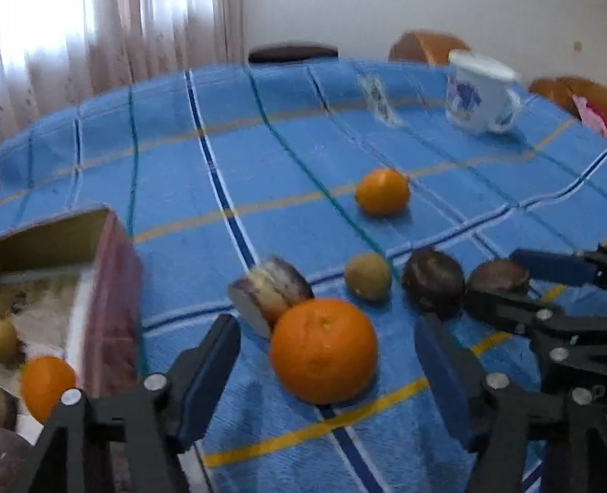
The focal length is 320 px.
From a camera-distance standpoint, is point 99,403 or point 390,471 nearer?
point 99,403

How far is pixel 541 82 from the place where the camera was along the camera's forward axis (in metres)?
1.673

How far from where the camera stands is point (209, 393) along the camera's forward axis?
3.33 inches

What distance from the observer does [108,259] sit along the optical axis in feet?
0.458

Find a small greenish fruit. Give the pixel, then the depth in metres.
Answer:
(368, 276), 0.162 metres

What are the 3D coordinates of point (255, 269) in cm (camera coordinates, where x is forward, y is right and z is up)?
(15.1, -2.4, -1.1)

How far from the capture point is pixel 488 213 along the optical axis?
0.729ft

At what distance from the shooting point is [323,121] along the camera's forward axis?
0.346m

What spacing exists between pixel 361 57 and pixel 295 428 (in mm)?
2530

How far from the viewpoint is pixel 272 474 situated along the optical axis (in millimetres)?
104

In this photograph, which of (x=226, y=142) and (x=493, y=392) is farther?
(x=226, y=142)

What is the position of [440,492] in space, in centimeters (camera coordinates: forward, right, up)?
(9.1, 5.5, -10.5)

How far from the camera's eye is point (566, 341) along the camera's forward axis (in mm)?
85

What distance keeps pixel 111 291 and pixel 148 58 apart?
5.118 ft

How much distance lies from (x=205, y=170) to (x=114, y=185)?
0.316ft

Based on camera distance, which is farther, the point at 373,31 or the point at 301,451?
the point at 373,31

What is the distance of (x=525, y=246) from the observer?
192 millimetres

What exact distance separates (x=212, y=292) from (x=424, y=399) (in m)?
0.127
